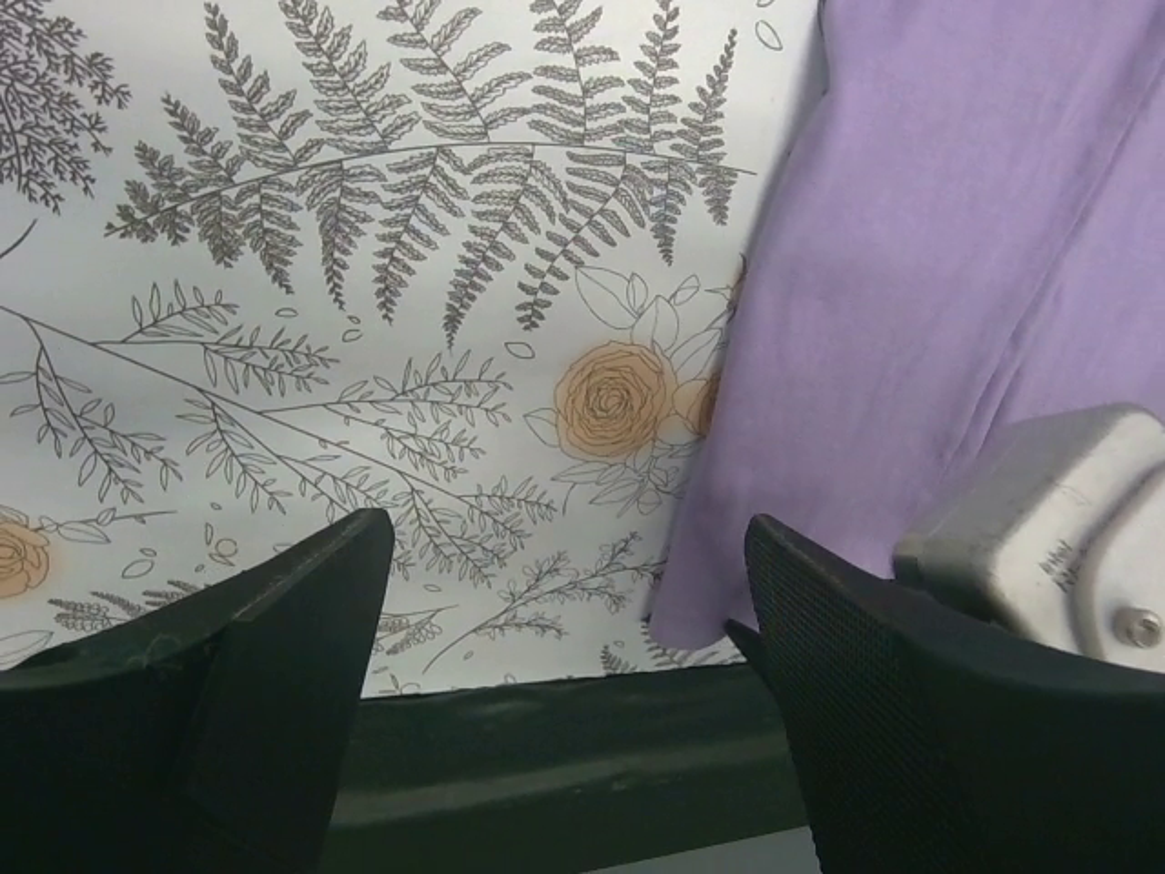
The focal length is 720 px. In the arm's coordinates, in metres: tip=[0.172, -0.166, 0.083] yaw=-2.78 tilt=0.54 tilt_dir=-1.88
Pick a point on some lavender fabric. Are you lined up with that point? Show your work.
Lavender fabric: at (956, 277)
Spot straight below the gripper: (481, 405)
Gap right in the image ≈ 0.166 m
Gap up in the image ≈ 0.025 m
Image right, in the arm's axes = (cos(yaw), sin(yaw)) = (cos(-2.78), sin(-2.78)) = (-0.935, -0.354)
Image up, in the arm's axes = (-sin(yaw), cos(yaw)) = (0.354, -0.935)
Move = gap right × image right + gap up × image up = 0.166 × (-0.935, -0.354) + 0.025 × (0.354, -0.935) = (-0.146, -0.082) m
New position = tip + move = (0.172, -0.166) + (-0.146, -0.082) = (0.026, -0.248) m
Distance to move = √((-0.146)² + (-0.082)²) = 0.167 m
Lined up (within 0.02 m)? 0.167 ≥ 0.02, so no
